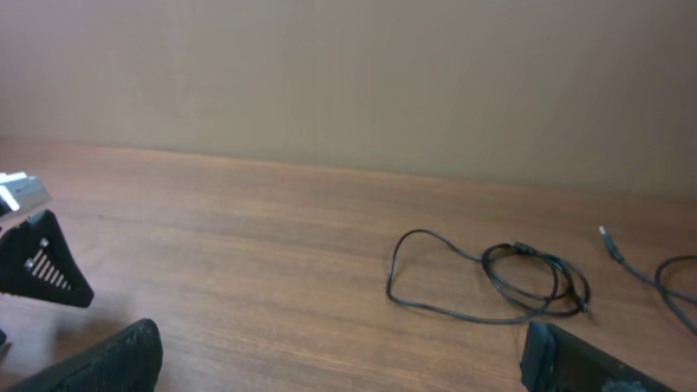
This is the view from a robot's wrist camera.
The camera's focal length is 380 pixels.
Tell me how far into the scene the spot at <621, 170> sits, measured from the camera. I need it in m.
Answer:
Maybe 0.571m.
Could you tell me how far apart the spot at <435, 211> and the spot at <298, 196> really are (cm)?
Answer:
Roughly 19.7cm in a straight line.
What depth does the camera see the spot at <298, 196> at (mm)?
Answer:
Roughly 562mm from the viewpoint.
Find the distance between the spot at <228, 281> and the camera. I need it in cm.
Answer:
39.6cm, roughly.
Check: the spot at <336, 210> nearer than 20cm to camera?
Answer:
No.
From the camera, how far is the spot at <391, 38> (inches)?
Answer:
Somewhere near 22.0in.
